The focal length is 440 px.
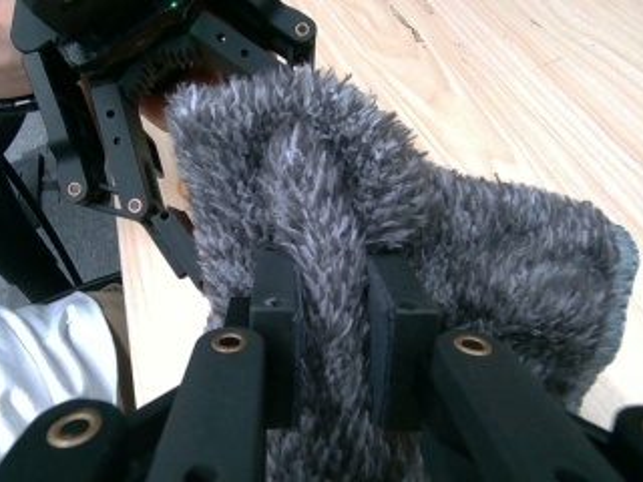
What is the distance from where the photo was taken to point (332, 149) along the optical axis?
9.1cm

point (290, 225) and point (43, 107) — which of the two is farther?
point (43, 107)

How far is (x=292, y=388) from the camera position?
0.08 meters

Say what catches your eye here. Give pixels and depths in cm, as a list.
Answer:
- fuzzy grey knitted sock [416,242]: 9.7 cm

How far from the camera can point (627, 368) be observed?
0.694ft

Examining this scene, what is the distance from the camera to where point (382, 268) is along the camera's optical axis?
88mm

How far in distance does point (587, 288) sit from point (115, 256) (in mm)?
1206

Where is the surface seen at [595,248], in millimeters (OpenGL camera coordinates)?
(60, -2, -102)

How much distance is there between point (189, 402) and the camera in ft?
0.18

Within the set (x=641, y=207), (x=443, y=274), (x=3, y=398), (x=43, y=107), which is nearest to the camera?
(x=443, y=274)

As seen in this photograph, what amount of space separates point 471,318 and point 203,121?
0.07m

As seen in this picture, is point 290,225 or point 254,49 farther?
point 254,49

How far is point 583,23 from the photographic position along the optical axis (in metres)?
0.34

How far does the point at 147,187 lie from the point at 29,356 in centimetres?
26.9

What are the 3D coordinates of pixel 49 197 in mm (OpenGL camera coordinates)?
(-845, 135, -1276)

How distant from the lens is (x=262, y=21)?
0.505 ft

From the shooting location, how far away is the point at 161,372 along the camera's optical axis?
23.4 centimetres

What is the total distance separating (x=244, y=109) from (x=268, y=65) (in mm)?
71
